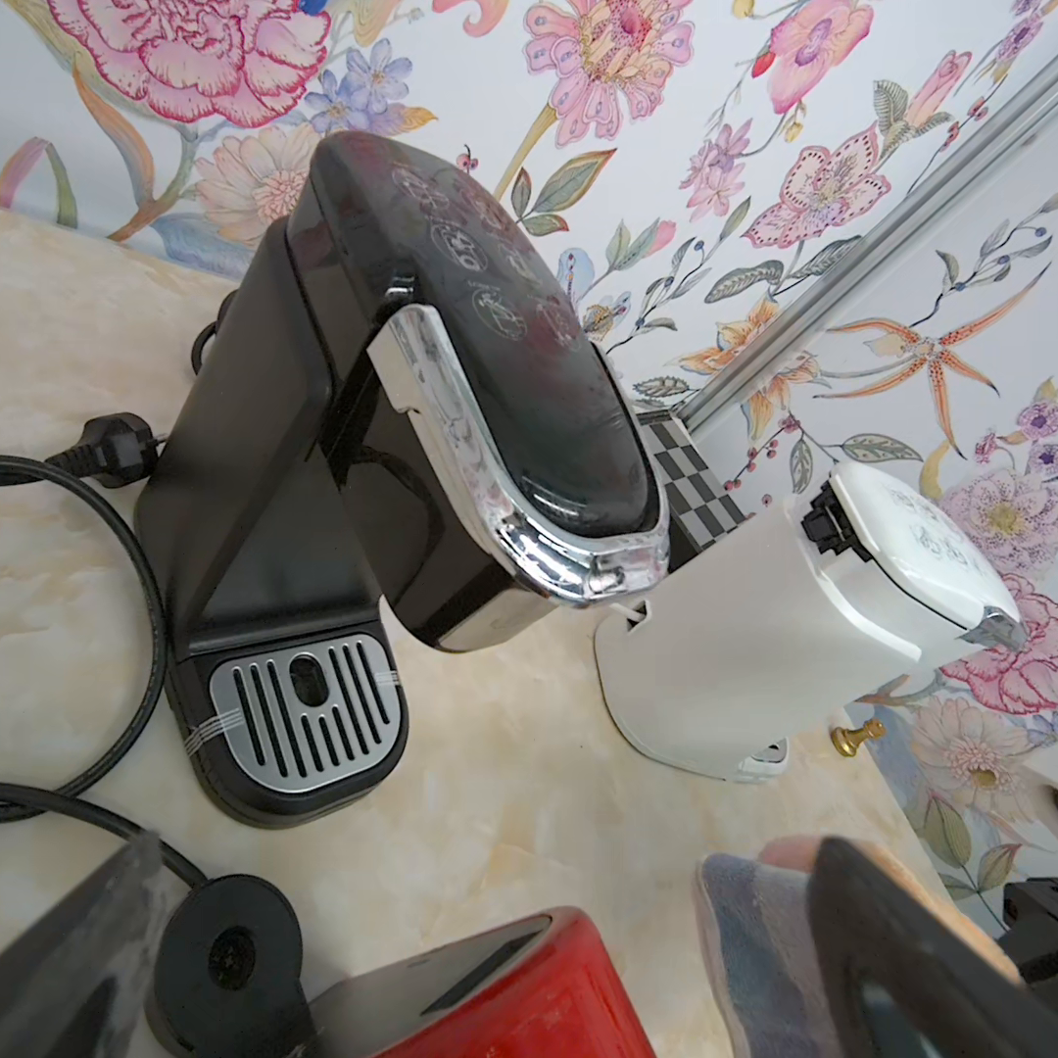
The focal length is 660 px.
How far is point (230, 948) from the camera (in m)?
0.27
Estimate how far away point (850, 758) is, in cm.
68.7
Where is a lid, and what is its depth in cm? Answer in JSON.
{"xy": [416, 220], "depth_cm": 23.2}
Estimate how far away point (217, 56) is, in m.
0.43
